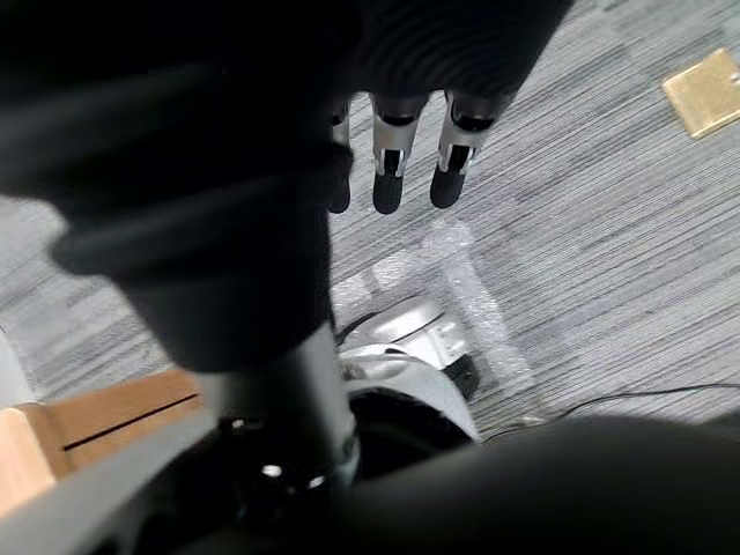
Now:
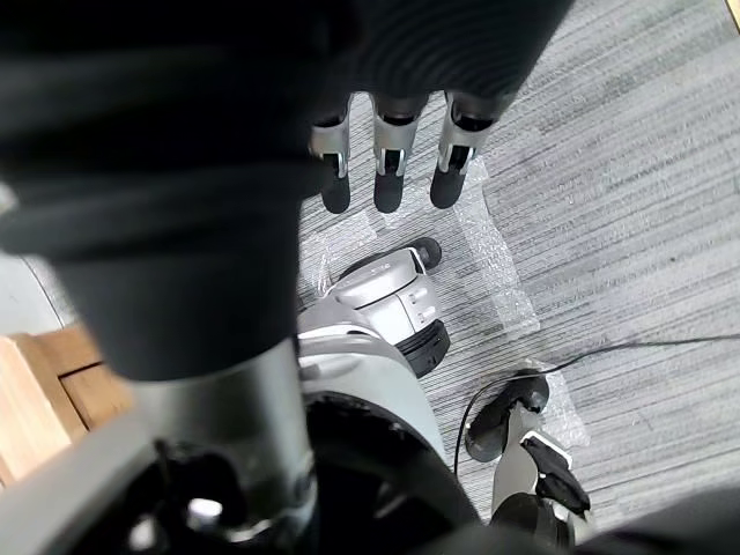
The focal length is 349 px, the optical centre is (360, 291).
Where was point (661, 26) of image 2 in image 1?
[613, 112]
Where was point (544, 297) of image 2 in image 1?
[535, 352]
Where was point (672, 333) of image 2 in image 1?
[659, 383]
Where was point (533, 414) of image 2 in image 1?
hidden
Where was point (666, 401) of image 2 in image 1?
hidden
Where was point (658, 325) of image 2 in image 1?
[645, 376]
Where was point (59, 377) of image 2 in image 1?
[65, 449]
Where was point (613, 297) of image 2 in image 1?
[599, 350]
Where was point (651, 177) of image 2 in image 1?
[620, 238]
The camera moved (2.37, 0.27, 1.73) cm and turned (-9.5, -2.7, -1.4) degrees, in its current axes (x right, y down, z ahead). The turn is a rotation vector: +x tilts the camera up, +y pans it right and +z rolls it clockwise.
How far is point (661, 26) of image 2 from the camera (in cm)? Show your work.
Same point in image 1: (613, 112)
Lens distortion: too large to triangulate
Depth: about 50.9 cm
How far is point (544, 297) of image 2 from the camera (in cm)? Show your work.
Same point in image 1: (535, 352)
Lens distortion: small
Corrected for the turn = (535, 352) rotated by (9.5, 2.7, 1.4) degrees = (552, 299)
Disparity in x = 552 - 544 = 8 px, too small to triangulate
Depth: about 60.2 cm
